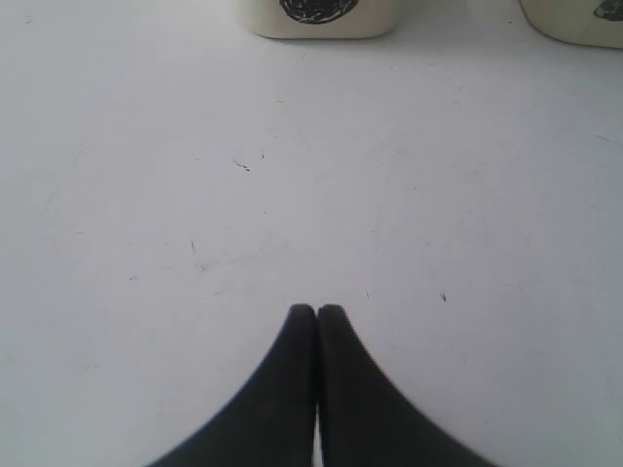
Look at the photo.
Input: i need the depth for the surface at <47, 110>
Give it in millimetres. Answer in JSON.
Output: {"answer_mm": 337}
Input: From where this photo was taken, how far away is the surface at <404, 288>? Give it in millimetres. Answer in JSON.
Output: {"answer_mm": 255}
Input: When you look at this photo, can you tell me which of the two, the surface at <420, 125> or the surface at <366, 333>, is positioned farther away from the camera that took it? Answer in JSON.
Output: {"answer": "surface at <420, 125>"}
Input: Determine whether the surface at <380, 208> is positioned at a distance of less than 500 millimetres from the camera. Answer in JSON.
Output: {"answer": true}
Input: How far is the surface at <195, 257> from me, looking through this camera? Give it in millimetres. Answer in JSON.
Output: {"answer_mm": 260}
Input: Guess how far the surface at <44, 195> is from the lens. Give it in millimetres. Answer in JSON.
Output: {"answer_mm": 283}
